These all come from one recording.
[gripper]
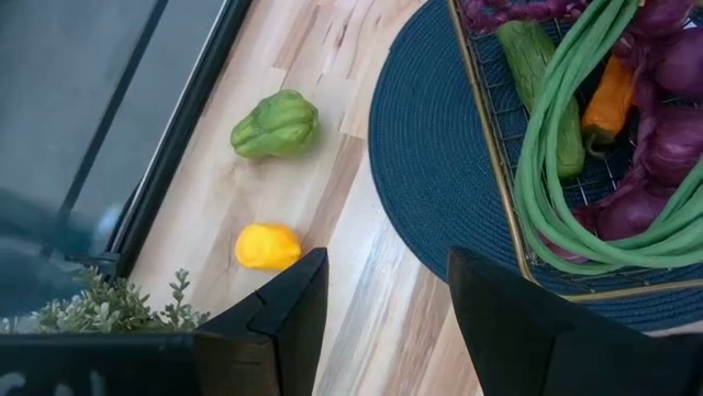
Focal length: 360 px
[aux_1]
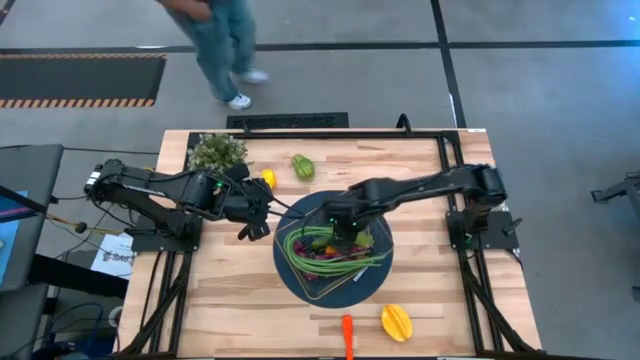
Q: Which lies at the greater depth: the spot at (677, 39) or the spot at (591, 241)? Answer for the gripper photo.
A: The spot at (677, 39)
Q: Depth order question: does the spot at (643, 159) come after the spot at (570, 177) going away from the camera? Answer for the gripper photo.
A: No
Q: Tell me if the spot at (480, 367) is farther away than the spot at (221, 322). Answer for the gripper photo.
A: Yes
